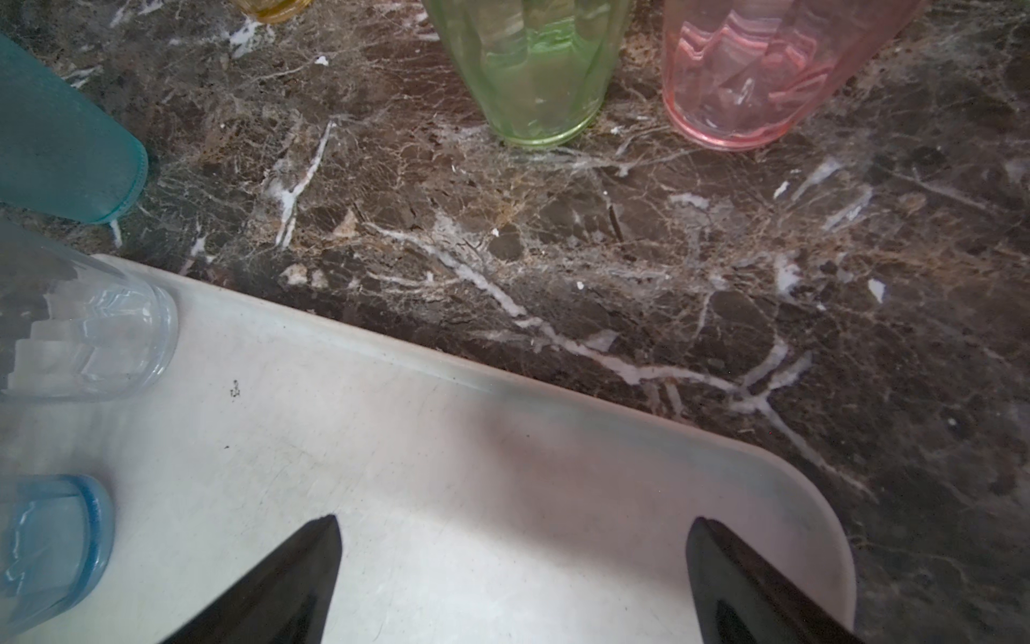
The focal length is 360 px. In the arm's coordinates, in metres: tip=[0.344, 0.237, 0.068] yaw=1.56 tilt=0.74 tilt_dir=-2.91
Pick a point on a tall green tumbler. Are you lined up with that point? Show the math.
Tall green tumbler: pixel (534, 52)
Going straight down, the gripper lands at: (533, 503)
Gap right in the picture ≈ 0.012 m
Gap up in the picture ≈ 0.138 m
Picture right, in the arm's axes = (cos(yaw), sin(yaw)) = (cos(1.56), sin(1.56)) = (0.011, 1.000)
Picture up, in the arm's axes = (-sin(yaw), cos(yaw)) = (-1.000, 0.011)
Move = gap right × picture right + gap up × picture up = 0.012 × (0.011, 1.000) + 0.138 × (-1.000, 0.011) = (-0.138, 0.014) m
Target = tip + move = (0.344, 0.237) + (-0.138, 0.014) = (0.206, 0.251) m
Length of the move = √((-0.138)² + 0.014²) = 0.139 m
Lined up (within 0.02 m)? 0.139 ≥ 0.02, so no
